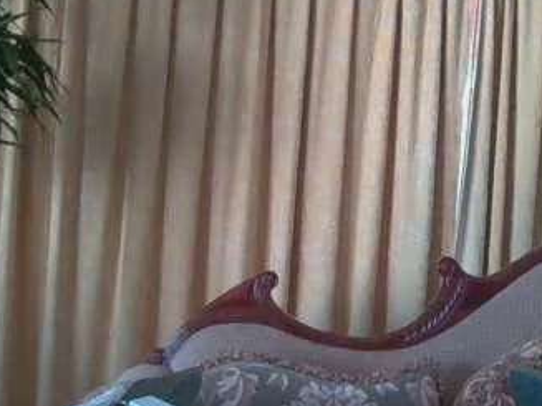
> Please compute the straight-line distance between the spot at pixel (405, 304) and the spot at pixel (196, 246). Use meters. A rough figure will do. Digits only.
0.8
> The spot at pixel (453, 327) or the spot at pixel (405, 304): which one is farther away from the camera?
spot at pixel (405, 304)
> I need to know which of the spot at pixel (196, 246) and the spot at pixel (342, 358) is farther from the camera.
spot at pixel (196, 246)
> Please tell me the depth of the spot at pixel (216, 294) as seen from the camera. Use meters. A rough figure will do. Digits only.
2.6
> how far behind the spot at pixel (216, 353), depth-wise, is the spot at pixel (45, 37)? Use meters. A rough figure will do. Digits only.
0.7
